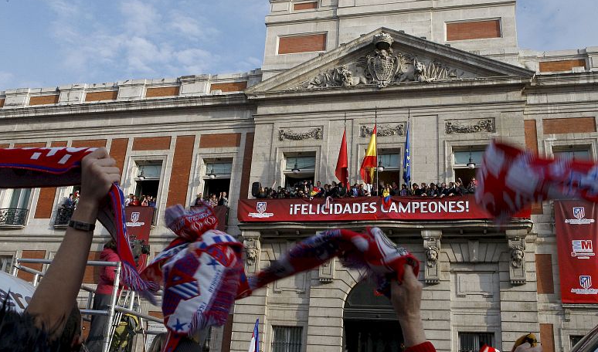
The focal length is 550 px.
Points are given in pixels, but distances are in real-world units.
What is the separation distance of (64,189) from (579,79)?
1944cm

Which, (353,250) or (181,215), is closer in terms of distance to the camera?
(353,250)

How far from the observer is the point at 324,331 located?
16.8 m

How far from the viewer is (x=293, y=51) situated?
21.6 metres

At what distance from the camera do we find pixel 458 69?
18.8 m

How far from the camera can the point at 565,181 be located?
2.05m

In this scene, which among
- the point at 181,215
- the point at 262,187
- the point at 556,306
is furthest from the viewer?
the point at 262,187

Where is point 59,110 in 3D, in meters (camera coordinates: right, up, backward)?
(-10.08, 2.78, -23.20)

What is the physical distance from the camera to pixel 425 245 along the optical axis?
16384mm

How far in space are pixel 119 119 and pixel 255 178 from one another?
23.0ft

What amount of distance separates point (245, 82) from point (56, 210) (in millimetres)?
8885

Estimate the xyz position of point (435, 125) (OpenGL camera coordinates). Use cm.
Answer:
(456, 169, -1838)

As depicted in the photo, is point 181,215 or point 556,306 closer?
point 181,215

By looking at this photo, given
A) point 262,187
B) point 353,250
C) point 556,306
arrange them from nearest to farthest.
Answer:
point 353,250
point 556,306
point 262,187

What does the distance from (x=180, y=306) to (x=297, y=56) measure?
18.7m

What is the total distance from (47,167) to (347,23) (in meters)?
20.1

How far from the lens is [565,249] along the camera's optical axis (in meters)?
15.8

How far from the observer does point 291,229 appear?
57.5ft

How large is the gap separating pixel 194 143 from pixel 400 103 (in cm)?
794

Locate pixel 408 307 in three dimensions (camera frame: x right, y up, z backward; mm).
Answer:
(419, -505, -2109)

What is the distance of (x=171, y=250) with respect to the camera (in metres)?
4.03

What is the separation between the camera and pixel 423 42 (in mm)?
19073

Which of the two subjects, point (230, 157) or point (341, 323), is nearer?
point (341, 323)
